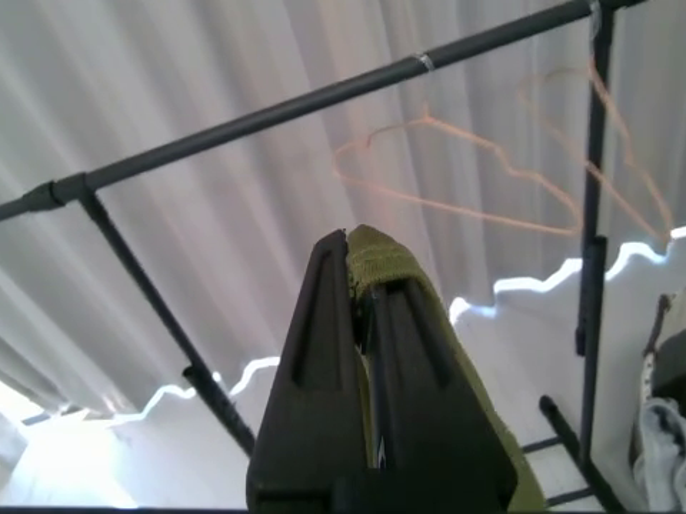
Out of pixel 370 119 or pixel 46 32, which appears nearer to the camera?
pixel 46 32

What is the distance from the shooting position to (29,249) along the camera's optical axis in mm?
1297

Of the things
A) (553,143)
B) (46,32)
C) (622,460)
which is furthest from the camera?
(553,143)

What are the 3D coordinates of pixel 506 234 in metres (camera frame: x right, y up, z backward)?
(0.538, 0.072, -1.561)

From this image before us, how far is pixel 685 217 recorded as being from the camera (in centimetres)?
165.9

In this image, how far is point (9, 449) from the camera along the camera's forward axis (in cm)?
166.2

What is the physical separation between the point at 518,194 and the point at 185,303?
112.0 cm

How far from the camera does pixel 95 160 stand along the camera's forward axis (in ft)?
3.846

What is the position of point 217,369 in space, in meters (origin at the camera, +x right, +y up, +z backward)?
(-0.455, -0.410, -1.659)

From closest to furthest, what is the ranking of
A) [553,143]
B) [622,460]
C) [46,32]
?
[46,32]
[622,460]
[553,143]

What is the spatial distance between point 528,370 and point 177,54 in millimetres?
1340

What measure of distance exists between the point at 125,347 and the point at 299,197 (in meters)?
0.839

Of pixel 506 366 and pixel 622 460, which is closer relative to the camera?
pixel 622 460

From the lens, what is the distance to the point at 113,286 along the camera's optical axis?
1422 millimetres

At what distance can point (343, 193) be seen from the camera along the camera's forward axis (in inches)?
54.31

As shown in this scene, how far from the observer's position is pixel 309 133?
4.125 feet

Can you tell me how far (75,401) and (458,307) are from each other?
149.0cm

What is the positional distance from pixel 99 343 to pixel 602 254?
149.9 centimetres

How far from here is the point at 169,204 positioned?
130.5cm

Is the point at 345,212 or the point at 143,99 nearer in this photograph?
the point at 143,99

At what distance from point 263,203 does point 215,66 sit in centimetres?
40.1

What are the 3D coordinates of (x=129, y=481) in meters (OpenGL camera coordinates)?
(-0.727, -0.769, -1.518)

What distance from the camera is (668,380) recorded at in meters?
1.148
